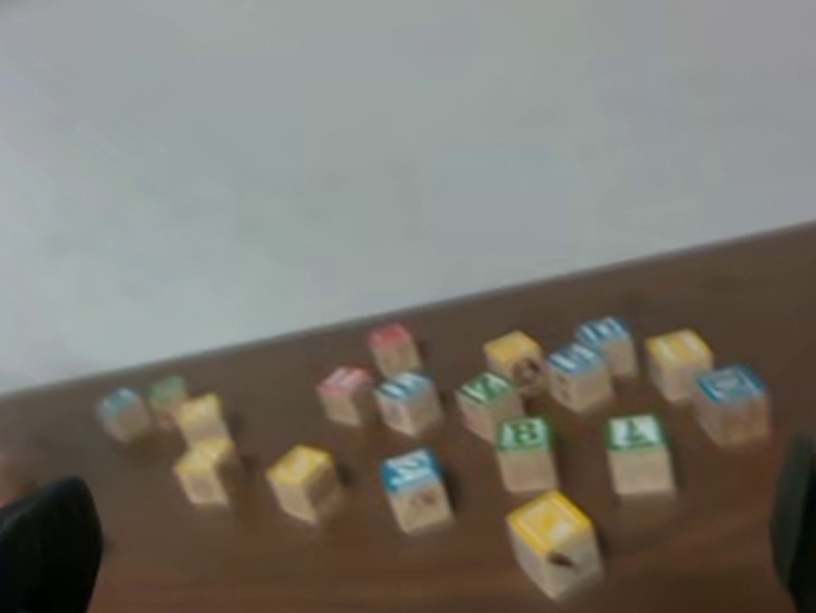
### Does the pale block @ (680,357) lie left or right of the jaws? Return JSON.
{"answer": "right"}

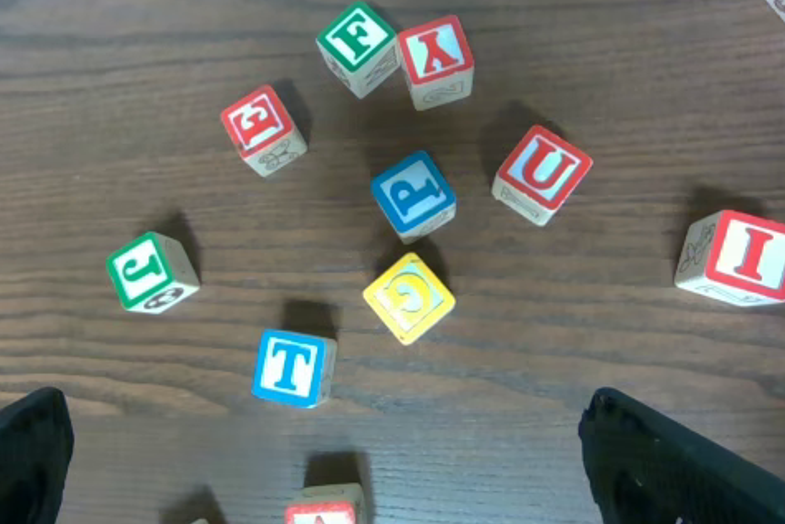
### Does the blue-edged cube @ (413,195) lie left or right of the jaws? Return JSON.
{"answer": "right"}

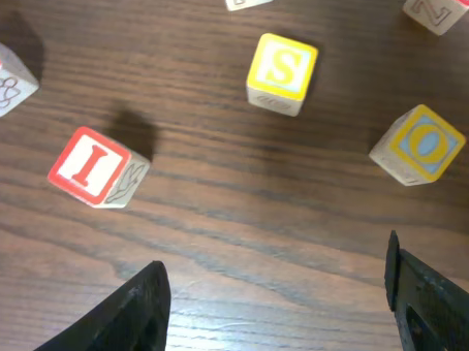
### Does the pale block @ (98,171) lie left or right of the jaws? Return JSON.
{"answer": "left"}

